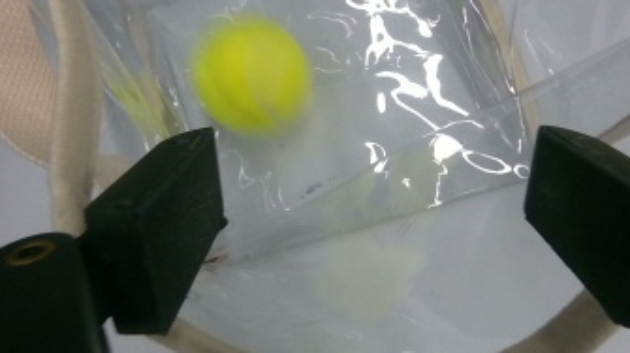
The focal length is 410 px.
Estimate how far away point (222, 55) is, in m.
0.27
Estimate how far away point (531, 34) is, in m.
0.28
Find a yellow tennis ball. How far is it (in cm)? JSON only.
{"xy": [251, 70], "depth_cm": 27.0}
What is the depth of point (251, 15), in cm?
29.5
